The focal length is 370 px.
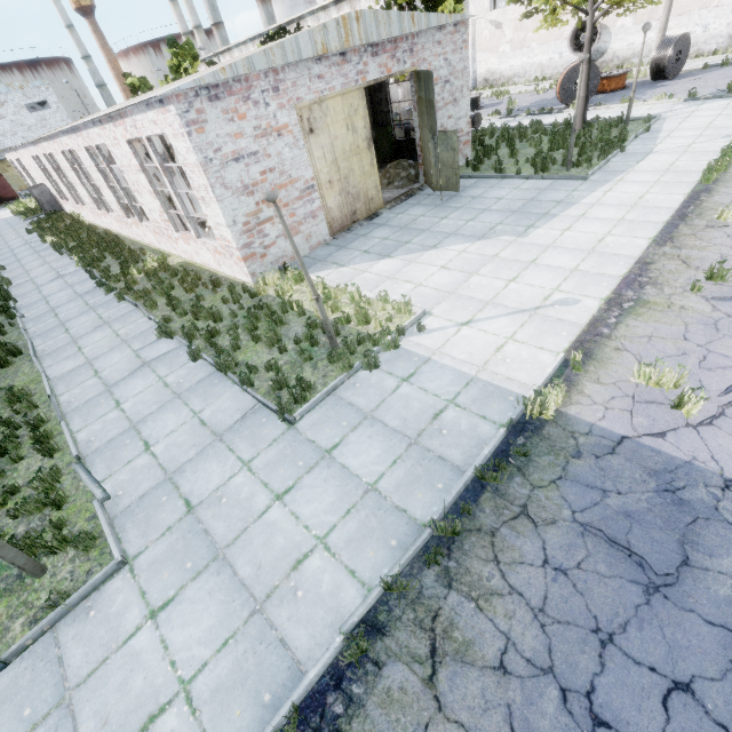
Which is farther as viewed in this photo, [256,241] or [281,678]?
[256,241]

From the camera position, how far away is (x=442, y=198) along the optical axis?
44.4 ft

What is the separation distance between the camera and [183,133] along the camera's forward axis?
911cm

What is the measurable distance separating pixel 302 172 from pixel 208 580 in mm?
11193

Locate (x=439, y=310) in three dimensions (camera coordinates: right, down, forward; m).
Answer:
(1.69, -1.27, 8.39)

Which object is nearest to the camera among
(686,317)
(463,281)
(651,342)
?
(651,342)

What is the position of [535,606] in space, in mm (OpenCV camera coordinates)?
(1790, 2537, 3857)

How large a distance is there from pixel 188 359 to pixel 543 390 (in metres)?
7.59

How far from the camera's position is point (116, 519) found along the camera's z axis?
583 cm

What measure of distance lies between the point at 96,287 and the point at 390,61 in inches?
545

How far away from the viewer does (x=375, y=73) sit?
12203 millimetres

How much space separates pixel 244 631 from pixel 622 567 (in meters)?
4.30

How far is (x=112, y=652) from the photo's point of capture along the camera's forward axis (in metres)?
4.37

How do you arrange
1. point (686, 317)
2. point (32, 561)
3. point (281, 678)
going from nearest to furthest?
point (281, 678)
point (32, 561)
point (686, 317)

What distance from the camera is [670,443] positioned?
16.1 ft

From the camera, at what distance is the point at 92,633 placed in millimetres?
4586

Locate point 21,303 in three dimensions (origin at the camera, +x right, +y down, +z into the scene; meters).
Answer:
(-14.20, -2.57, 15.07)

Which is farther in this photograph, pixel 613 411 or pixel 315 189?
pixel 315 189

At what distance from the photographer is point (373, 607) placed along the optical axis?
13.6 feet

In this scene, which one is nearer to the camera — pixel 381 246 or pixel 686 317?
pixel 686 317

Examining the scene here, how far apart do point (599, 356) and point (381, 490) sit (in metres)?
4.42

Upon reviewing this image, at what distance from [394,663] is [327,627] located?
0.83 m

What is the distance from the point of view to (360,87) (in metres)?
12.0
